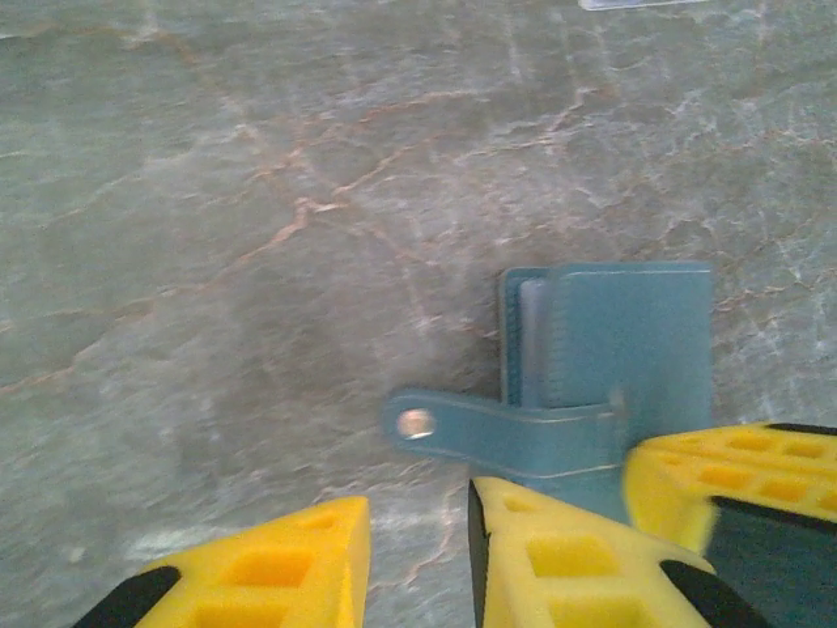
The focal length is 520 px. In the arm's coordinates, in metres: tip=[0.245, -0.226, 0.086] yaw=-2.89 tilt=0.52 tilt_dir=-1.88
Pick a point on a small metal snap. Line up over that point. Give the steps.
Small metal snap: pixel (416, 421)
Going straight down, the gripper lands at: (353, 419)
Gap right in the image ≈ 0.020 m
Gap up in the image ≈ -0.001 m
Image right, in the arm's axes = (cos(yaw), sin(yaw)) = (cos(-2.89), sin(-2.89)) = (-0.969, -0.249)
Image up, in the arm's axes = (-sin(yaw), cos(yaw)) = (0.249, -0.969)
Move = gap right · image right + gap up · image up = 0.020 · (-0.969, -0.249) + (-0.001) · (0.249, -0.969) = (-0.020, -0.004) m
Goal = tip + move = (0.245, -0.226) + (-0.020, -0.004) = (0.225, -0.230) m
Distance to move = √((-0.020)² + (-0.004)²) = 0.02040 m
Lined up already (within 0.02 m)? 0.02040 ≥ 0.02, so no
